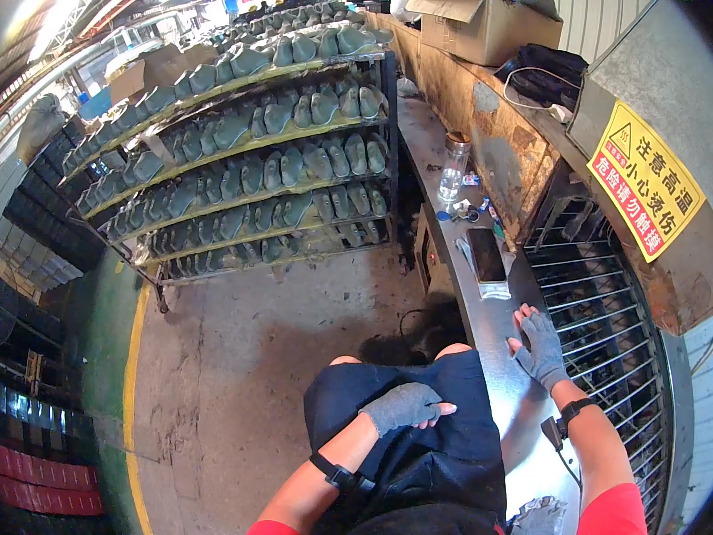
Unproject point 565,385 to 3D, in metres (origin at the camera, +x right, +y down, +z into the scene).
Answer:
(0.402, 0.223, 0.376)

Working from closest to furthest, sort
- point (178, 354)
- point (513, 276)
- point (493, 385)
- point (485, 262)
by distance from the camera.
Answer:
point (493, 385) < point (513, 276) < point (485, 262) < point (178, 354)

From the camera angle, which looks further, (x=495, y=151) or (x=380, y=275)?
(x=380, y=275)

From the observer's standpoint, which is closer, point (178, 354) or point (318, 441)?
point (318, 441)

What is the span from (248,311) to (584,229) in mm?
1489

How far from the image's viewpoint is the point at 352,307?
1327mm

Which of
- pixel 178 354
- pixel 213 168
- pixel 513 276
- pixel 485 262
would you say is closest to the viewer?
pixel 513 276

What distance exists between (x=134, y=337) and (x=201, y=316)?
618 millimetres

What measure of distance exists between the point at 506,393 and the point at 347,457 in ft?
1.144

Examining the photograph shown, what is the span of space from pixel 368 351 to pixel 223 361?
74.0 centimetres

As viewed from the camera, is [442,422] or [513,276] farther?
[513,276]

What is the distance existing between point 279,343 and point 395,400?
37.64 inches

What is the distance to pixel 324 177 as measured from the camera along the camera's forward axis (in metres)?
0.950

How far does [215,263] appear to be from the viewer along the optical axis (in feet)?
4.776

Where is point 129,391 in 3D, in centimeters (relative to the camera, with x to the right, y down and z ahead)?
(-139.8, 75.7, 112.4)

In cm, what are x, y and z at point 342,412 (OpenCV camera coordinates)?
(-2.4, 25.9, 44.2)

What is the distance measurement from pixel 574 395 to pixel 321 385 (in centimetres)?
49.9

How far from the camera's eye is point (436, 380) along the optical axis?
1.563 ft

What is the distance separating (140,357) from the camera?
1256mm

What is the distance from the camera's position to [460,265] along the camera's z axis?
25.10 inches

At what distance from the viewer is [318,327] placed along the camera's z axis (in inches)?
50.72

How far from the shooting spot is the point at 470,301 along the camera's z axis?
23.19 inches

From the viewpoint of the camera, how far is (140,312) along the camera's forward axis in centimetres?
140.7
